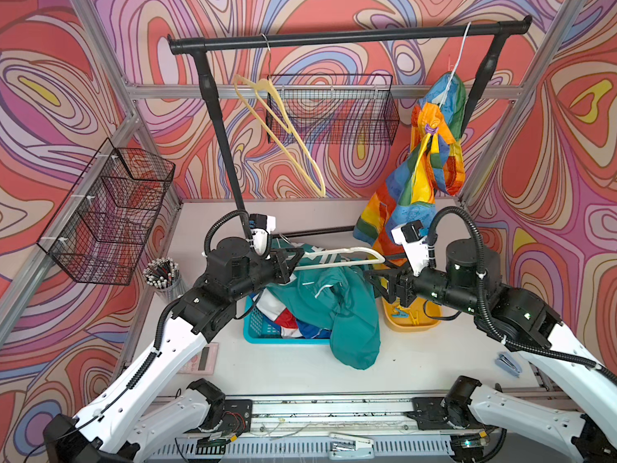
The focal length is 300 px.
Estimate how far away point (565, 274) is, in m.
0.771
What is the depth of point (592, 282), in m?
0.704
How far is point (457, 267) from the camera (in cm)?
45.2
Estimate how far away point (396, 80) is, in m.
0.913
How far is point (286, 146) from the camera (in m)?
1.081
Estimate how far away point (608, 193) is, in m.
0.664
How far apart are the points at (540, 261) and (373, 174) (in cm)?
59.7
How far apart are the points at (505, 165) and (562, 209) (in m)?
0.299
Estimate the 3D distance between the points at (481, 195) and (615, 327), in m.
0.605
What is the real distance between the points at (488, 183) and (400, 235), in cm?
79.1
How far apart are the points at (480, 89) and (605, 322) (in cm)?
59.0
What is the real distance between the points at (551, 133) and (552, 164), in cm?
8.7
